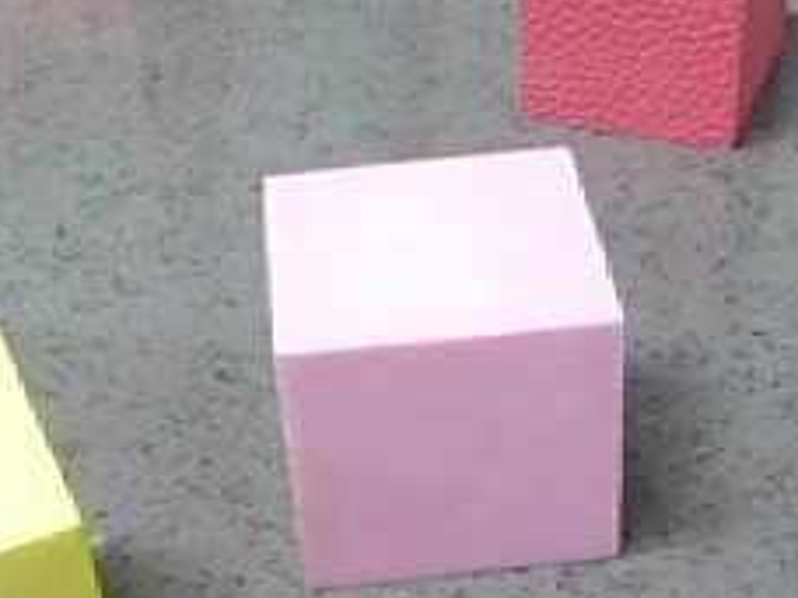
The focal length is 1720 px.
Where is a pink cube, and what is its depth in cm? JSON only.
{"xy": [442, 302], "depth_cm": 31.0}
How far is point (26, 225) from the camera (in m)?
0.45
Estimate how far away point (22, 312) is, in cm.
41.8
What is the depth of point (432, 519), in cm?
33.1
